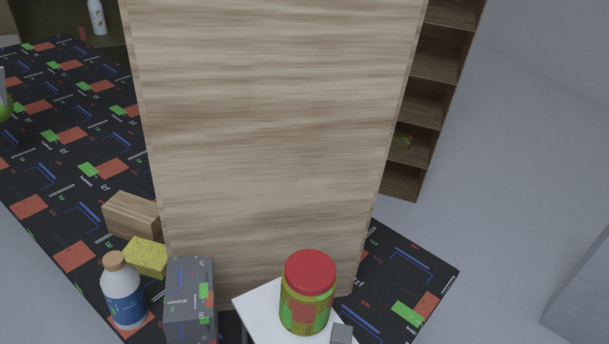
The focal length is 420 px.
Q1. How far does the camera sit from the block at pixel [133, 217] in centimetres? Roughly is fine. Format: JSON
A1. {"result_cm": 78}

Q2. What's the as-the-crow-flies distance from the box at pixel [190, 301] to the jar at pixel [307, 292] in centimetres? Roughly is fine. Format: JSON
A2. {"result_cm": 15}

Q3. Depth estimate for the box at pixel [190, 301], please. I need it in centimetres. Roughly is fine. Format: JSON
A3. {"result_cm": 54}

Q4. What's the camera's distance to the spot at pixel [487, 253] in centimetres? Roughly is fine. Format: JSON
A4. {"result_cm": 197}

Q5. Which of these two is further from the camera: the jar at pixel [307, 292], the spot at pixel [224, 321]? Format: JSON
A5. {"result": "spot at pixel [224, 321]"}

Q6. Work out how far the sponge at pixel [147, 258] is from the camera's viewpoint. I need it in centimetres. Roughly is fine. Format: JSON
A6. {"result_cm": 76}

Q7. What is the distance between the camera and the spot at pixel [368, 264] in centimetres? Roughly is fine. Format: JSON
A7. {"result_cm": 84}

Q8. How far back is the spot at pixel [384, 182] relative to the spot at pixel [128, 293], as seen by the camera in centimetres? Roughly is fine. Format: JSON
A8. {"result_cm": 167}

